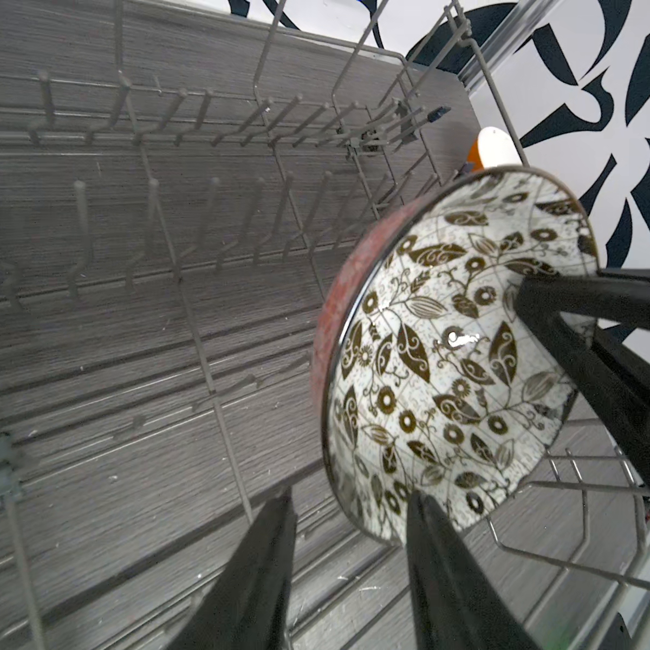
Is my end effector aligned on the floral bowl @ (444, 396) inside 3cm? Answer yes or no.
No
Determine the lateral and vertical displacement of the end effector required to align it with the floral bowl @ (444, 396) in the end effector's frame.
5.1cm right, 3.0cm down
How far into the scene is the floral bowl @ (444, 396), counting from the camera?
~18.3cm
